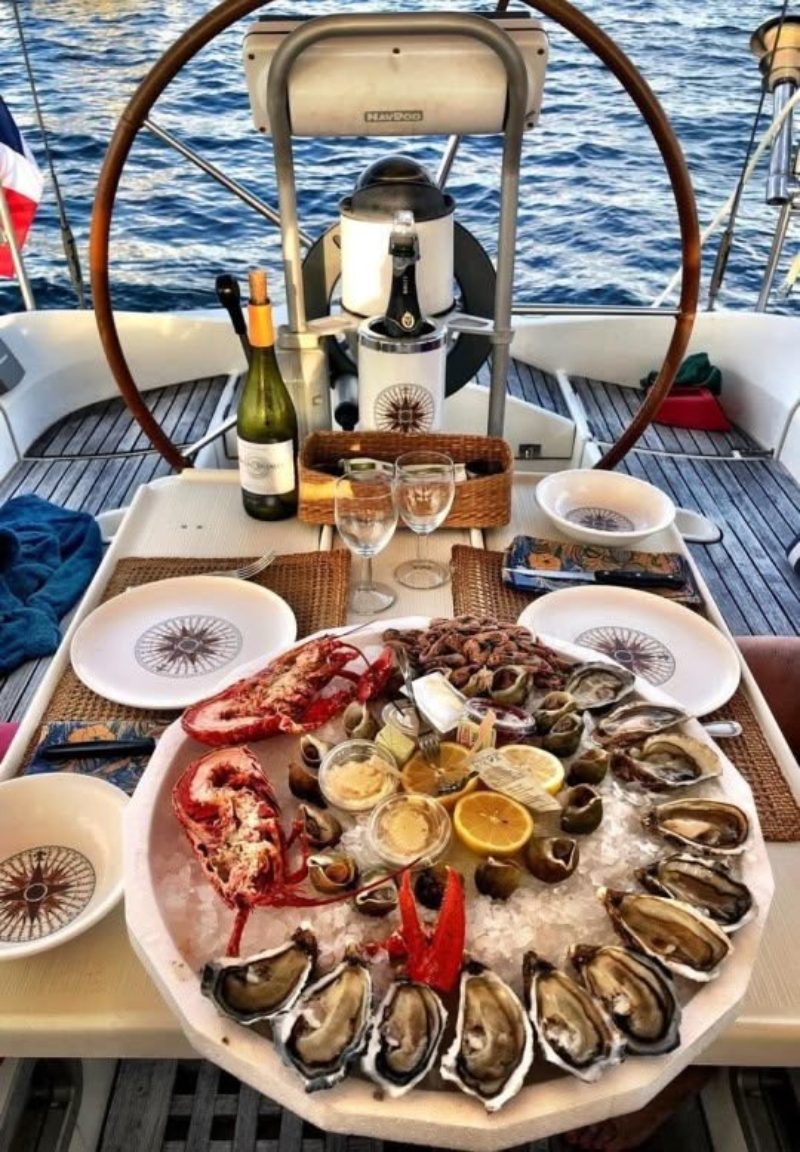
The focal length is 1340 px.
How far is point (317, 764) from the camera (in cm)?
110.8
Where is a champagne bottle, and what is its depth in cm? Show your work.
Position in the image: (265, 419)
Endpoints: (257, 268), (271, 517)
Size in the image = √((271 − 257)² + (517 − 268)²) = 249 px
Real size ≈ 28.7 cm
Distance = focal length × real size / size in the image = 1340 × 28.7 / 249 = 154.4 cm
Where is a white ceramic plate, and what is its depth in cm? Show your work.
Position in the image: (177, 638)
Endpoints: (73, 665), (292, 612)
Size in the image = √((292 − 73)² + (665 − 612)²) = 225 px
Real size ≈ 22.9 cm
Distance = focal length × real size / size in the image = 1340 × 22.9 / 225 = 136.4 cm
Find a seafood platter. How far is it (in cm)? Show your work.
Position in the image: (445, 883)
Endpoints: (125, 852), (765, 914)
Size in the image = √((765 − 125)² + (914 − 852)²) = 643 px
Real size ≈ 49.3 cm
Distance = focal length × real size / size in the image = 1340 × 49.3 / 643 = 102.7 cm
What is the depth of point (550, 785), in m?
1.076
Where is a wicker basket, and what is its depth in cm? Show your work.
Position in the image: (391, 446)
Endpoints: (300, 464), (510, 480)
Size in the image = √((510 − 300)² + (480 − 464)²) = 211 px
Real size ≈ 24.0 cm
Distance = focal length × real size / size in the image = 1340 × 24.0 / 211 = 152.4 cm
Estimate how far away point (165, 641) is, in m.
1.350
